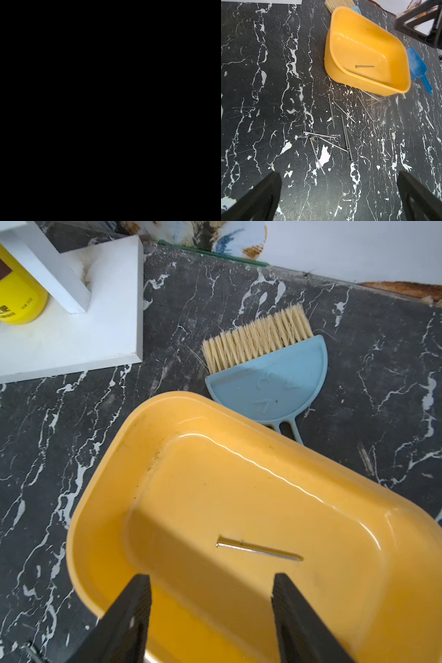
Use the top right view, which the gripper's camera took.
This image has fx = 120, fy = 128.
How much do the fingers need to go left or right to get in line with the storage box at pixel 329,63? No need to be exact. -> Left: 2 cm.
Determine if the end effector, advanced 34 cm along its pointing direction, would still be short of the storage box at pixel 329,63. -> No.
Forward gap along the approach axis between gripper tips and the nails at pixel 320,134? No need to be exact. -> About 14 cm.
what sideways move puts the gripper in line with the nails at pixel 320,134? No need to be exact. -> Left: 4 cm.
